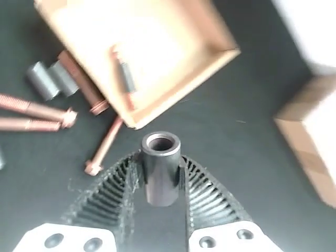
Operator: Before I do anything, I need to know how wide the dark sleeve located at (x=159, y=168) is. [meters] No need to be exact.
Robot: 0.02 m
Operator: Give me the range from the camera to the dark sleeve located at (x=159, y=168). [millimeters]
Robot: 114 mm
